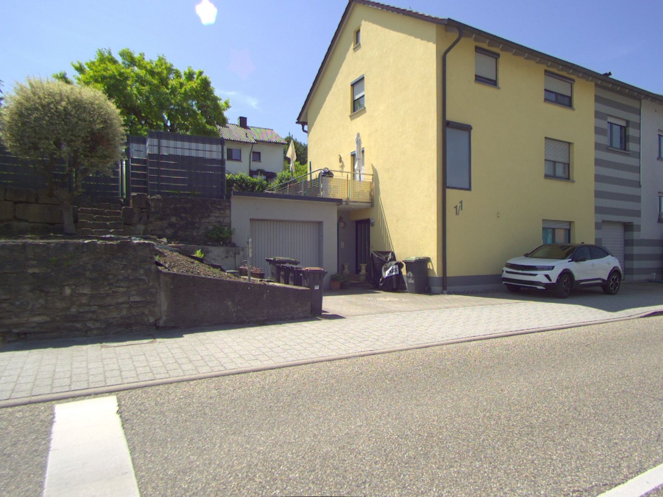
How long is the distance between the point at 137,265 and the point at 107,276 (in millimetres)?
441

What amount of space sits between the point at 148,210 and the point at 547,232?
13.8 m

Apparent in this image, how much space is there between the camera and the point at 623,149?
1790cm

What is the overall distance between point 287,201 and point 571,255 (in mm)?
8640

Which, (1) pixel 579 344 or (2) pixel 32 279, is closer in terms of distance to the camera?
(2) pixel 32 279

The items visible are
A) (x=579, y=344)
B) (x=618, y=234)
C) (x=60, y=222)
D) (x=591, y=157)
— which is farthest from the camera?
(x=618, y=234)

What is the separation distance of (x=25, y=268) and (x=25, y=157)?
3728 mm

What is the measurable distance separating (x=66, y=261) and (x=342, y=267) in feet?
36.4

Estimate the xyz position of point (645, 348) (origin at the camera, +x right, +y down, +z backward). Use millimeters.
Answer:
(4801, 1478, -6372)

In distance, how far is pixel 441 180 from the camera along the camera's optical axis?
1233 centimetres

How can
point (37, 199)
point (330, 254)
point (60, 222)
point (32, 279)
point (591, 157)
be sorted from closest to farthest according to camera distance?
point (32, 279)
point (60, 222)
point (37, 199)
point (330, 254)
point (591, 157)

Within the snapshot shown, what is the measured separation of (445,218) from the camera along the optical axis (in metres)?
12.6

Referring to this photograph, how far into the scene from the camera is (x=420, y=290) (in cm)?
1221

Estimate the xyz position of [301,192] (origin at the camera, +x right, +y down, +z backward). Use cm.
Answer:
(-113, -201, -1513)

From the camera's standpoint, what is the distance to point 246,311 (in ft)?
23.7

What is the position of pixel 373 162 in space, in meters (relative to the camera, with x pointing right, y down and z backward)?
(1.54, -3.00, -14.88)

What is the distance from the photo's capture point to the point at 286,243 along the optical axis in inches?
508

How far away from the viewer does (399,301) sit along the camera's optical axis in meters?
10.2

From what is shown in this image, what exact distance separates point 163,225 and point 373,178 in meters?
7.54

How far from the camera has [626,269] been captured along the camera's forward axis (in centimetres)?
1798

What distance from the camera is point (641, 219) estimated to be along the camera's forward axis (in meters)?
18.7

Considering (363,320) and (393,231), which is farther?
(393,231)

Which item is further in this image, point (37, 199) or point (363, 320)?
point (37, 199)
